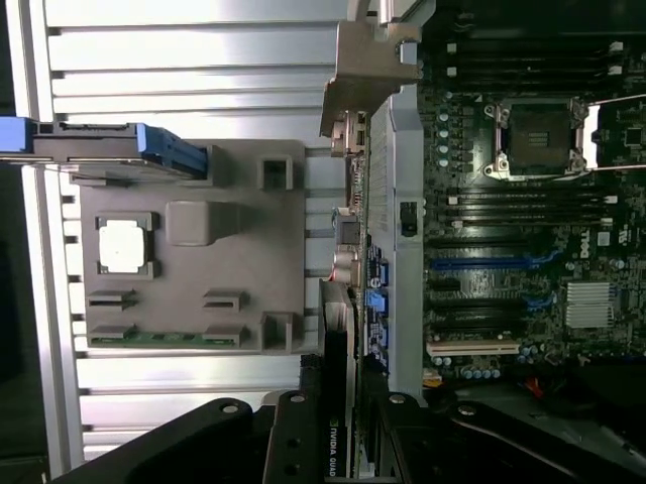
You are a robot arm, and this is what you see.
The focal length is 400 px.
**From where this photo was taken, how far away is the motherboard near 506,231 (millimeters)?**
378 millimetres or so.

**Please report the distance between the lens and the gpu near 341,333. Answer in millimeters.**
I'd say 136 millimetres.

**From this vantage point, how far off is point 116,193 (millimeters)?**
Its depth is about 385 millimetres.

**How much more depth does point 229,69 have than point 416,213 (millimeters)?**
By about 155 millimetres.

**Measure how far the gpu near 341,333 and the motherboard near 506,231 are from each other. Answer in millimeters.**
They're about 298 millimetres apart.

